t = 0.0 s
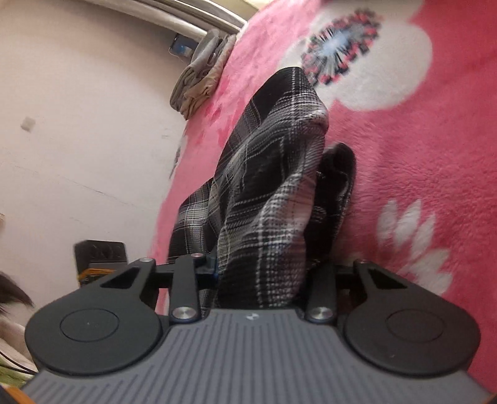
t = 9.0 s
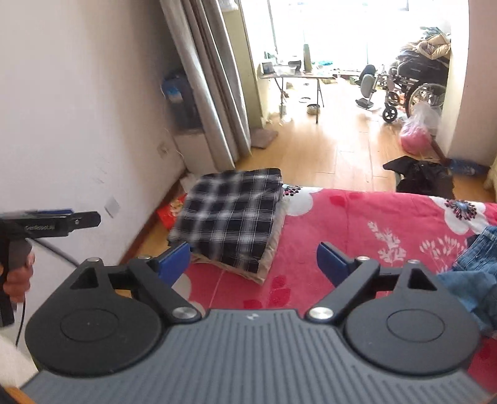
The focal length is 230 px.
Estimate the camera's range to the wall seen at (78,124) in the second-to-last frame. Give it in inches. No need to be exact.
42 inches.
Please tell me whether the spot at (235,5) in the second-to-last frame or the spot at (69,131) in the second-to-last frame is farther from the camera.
The spot at (235,5) in the second-to-last frame.
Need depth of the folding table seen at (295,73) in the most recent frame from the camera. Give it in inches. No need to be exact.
64 inches.
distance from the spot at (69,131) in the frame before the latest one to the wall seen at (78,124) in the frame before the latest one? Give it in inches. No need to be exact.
3 inches.
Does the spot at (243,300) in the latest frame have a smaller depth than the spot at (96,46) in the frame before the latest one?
Yes.
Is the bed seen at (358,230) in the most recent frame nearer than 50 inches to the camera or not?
Yes.
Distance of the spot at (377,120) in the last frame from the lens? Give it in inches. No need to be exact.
73 inches.
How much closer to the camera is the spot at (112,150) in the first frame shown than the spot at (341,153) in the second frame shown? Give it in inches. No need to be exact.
15 inches.
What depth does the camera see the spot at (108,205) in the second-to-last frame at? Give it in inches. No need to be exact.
46 inches.
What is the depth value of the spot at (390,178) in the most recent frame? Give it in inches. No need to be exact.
53 inches.
